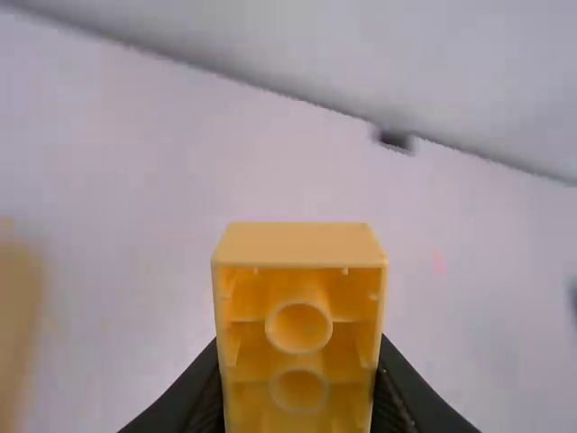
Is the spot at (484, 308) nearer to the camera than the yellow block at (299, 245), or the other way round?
yellow block at (299, 245)
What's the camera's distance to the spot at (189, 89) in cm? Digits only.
33.3
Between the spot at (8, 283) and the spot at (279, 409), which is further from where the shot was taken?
spot at (8, 283)
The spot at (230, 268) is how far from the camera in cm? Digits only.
6.6
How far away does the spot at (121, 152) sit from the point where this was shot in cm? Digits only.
29.1
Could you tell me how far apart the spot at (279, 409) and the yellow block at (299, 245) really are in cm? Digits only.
3.5
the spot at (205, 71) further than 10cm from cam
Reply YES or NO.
YES
